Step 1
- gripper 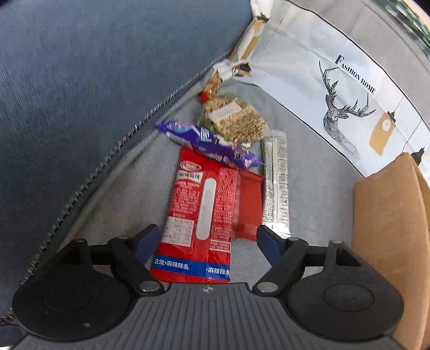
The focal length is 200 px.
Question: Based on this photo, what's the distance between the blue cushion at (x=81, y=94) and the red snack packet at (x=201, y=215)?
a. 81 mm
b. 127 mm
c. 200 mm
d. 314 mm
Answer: b

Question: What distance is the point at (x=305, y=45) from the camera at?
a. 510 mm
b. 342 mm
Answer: b

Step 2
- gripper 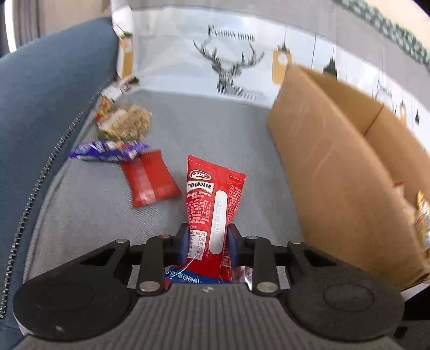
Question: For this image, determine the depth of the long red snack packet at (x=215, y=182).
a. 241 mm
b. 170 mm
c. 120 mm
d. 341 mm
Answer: b

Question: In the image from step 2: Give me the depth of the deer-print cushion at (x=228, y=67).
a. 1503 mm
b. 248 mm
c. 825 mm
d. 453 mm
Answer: d

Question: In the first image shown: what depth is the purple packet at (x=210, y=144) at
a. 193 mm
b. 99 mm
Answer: a

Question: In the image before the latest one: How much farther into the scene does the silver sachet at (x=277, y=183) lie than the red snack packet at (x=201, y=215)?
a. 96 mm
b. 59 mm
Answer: b

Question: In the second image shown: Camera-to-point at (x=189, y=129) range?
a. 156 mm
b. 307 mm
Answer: b

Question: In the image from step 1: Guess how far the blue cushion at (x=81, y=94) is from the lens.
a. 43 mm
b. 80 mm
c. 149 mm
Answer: b

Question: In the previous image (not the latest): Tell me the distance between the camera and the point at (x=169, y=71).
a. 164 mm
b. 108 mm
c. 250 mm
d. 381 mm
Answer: a

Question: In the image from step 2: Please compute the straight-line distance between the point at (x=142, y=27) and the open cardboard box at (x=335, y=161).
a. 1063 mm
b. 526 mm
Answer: b

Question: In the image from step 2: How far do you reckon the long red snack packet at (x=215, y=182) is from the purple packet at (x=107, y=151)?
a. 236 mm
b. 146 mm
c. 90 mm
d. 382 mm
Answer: b

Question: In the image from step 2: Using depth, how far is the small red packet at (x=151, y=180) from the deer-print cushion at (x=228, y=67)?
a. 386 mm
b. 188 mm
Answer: a

